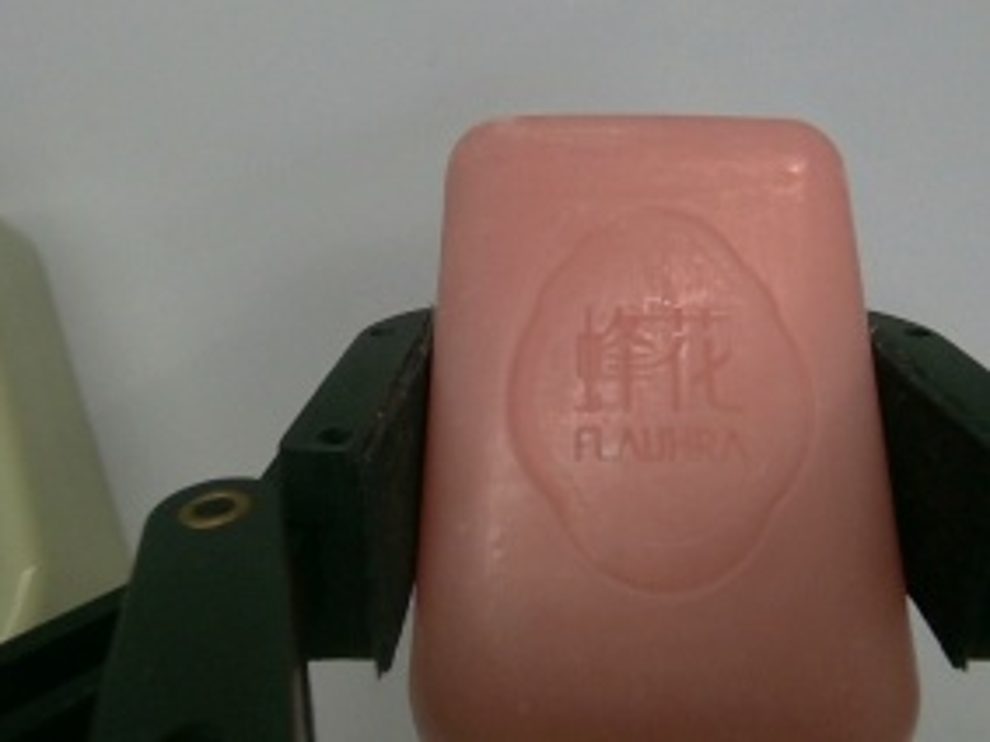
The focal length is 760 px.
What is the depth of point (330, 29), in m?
0.222
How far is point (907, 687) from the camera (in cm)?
7.4
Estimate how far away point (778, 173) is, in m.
0.089
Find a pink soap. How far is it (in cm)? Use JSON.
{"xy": [659, 589], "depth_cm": 7.4}
